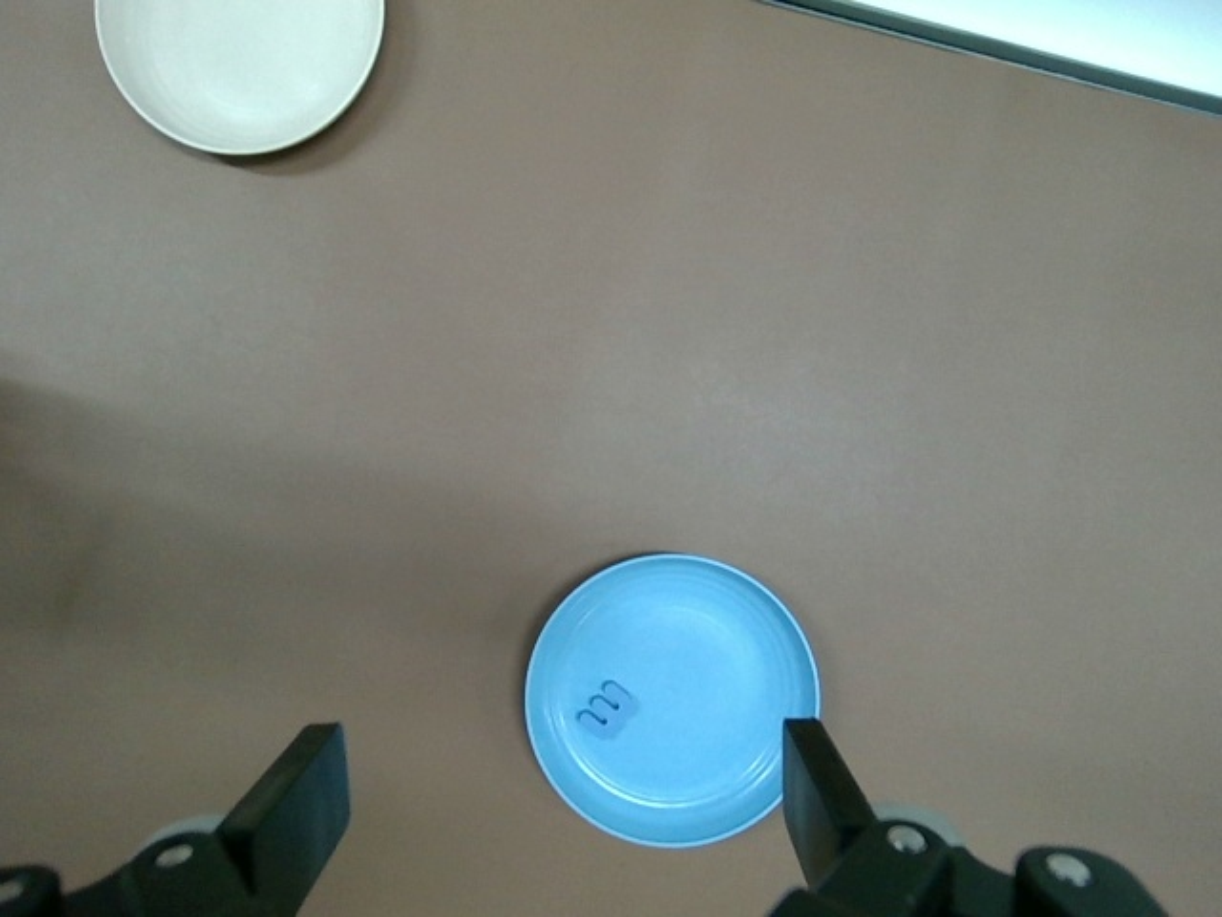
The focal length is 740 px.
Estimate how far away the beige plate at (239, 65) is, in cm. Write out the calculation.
True size ≈ 17.7 cm
Opposite edges: (111, 78), (369, 78)
Size in pixels = 369 - 111 = 258 px
Distance from the camera = focal length × true size / size in pixels = 740 × 17.7 / 258 = 50.8 cm
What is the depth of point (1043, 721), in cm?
50.9
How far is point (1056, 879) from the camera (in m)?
0.093
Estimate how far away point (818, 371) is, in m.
0.514
